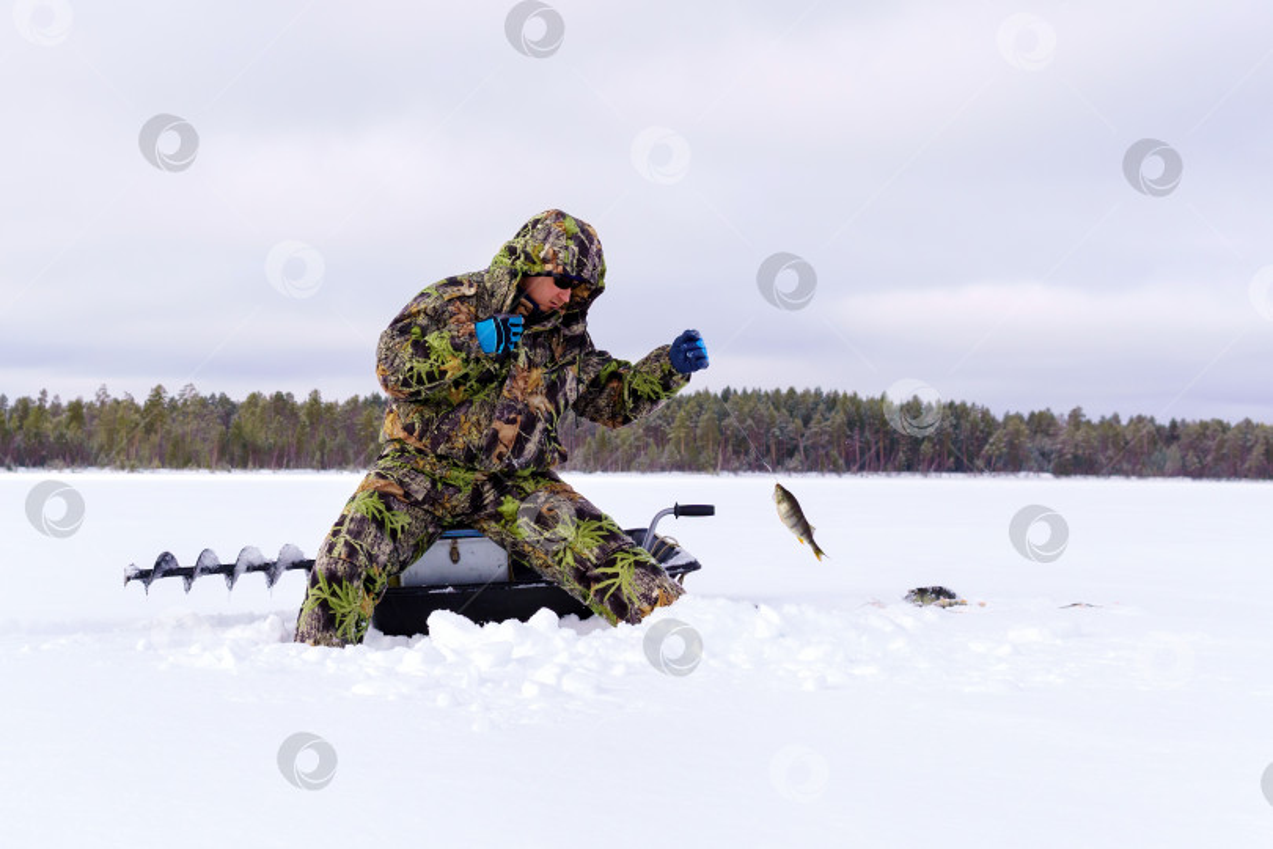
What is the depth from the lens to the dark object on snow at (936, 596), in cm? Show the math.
Edges: (904, 598), (967, 601)
Physical span parallel to the image plane ~ 34.6 cm
Span in pixels = sqrt((967 - 904)**2 + (601 - 598)**2) = 63 px
Focal length ~ 1040 px
Depth = focal length * physical span / span in pixels = 1040 * 34.6 / 63 = 571.2 cm
